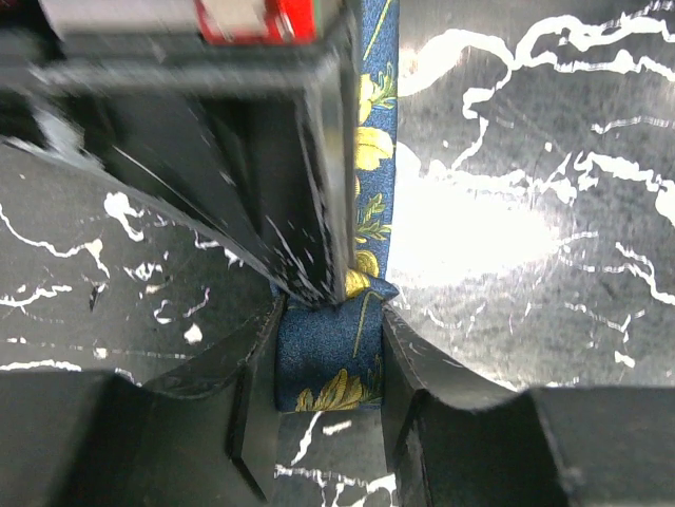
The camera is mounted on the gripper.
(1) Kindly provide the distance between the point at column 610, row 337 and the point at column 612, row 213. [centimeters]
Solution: About 4.8 centimeters
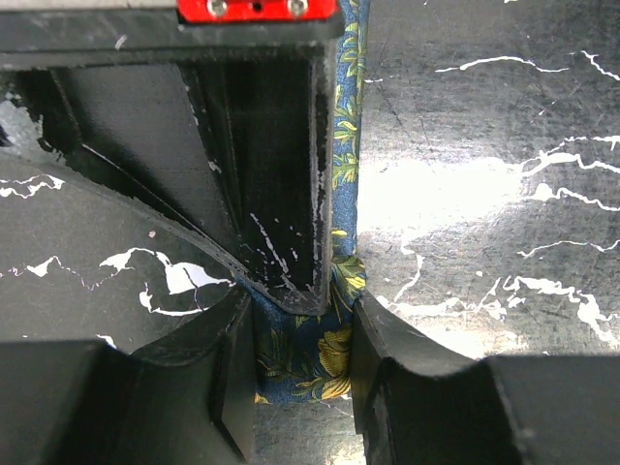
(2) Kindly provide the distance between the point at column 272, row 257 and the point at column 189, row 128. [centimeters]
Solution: About 3.9 centimeters
